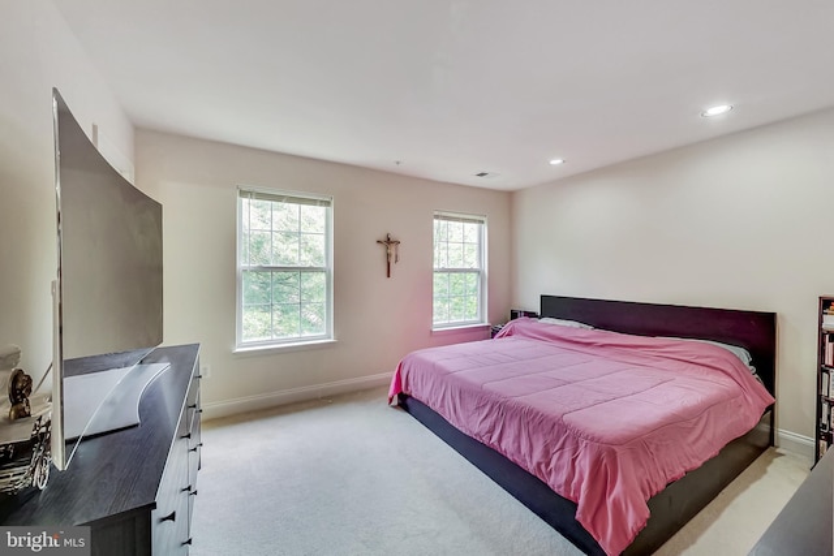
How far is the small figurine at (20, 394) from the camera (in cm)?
93.4
